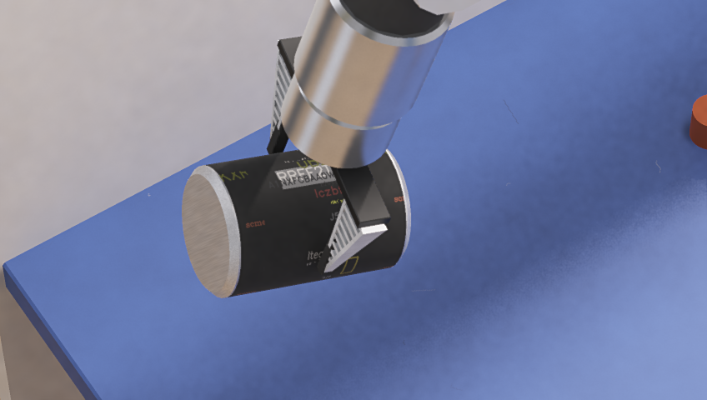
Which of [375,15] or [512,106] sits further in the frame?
[512,106]

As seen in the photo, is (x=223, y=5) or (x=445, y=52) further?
(x=445, y=52)

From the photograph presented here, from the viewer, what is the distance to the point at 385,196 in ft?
5.936

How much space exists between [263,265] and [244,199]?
3.8 centimetres

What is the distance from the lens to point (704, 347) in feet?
6.993

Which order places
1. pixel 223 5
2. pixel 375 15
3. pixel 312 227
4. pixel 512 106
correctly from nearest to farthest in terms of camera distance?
pixel 375 15, pixel 312 227, pixel 223 5, pixel 512 106

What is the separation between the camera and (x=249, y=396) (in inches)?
83.13

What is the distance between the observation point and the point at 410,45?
1.654 metres

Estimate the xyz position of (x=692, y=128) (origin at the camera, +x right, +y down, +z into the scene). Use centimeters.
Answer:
(22.9, -4.8, 221.6)

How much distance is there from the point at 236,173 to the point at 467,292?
0.399 meters

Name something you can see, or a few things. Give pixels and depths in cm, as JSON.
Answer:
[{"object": "can", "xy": [281, 222], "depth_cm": 178.3}]

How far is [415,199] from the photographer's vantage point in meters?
2.198

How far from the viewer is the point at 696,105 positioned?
7.249ft

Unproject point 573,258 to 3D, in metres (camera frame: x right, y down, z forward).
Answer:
(0.145, 0.039, 2.171)

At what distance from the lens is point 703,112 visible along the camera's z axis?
220.6 centimetres

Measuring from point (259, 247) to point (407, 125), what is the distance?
0.468 m

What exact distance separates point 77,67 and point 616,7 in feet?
1.407

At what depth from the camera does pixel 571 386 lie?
83.27 inches
